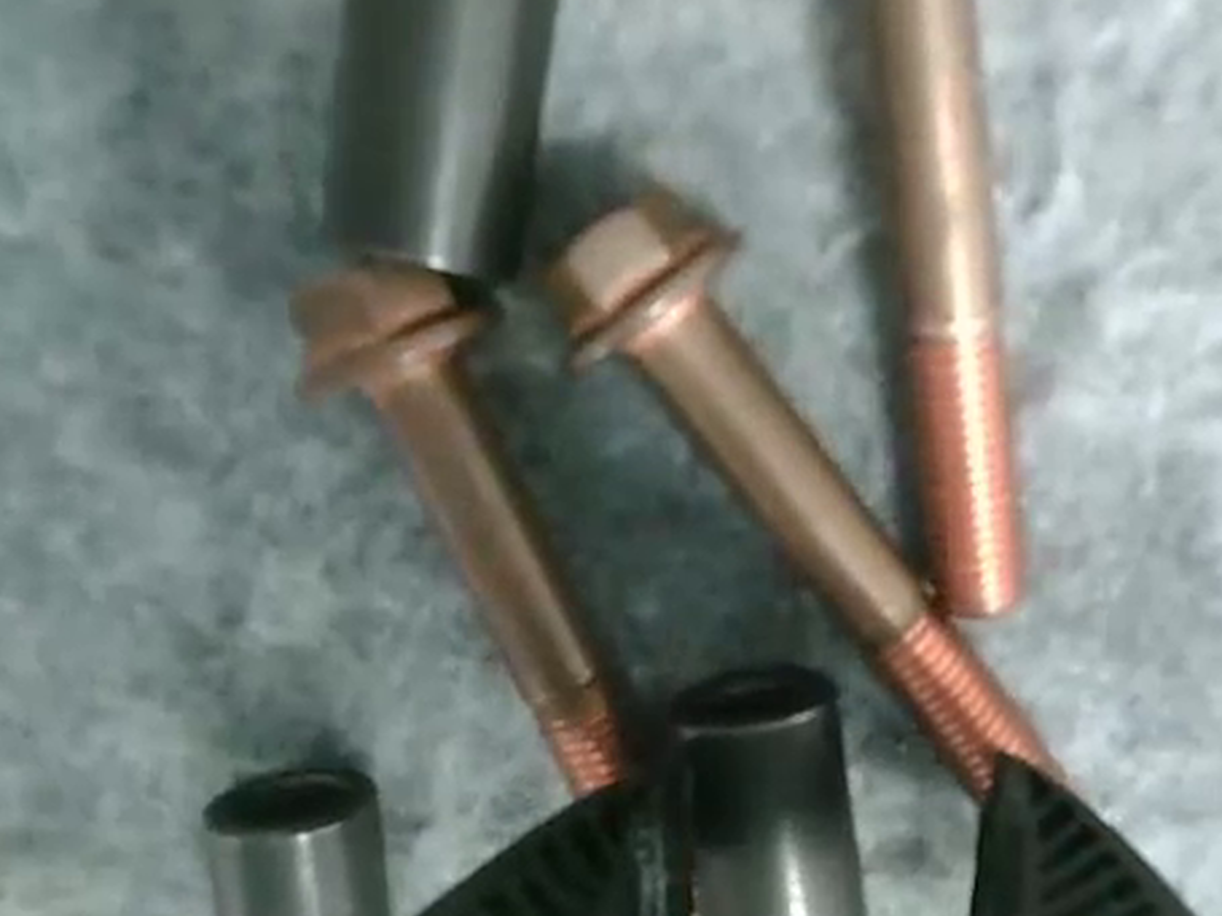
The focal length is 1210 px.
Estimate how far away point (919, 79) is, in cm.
10.4
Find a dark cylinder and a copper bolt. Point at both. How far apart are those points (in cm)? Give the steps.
Dark cylinder: at (780, 877), depth ≈ 11.3 cm
Copper bolt: at (385, 329), depth ≈ 11.0 cm
Offset in the image plane ≈ 6.2 cm
Depth offset = 11.3 - 11.0 = 0.3 cm
Distance = √(offset in the image plane² + depth offset²) = √(6.2² + 0.3²) = 6.2 cm
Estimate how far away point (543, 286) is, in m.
0.119
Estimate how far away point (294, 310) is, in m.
0.108
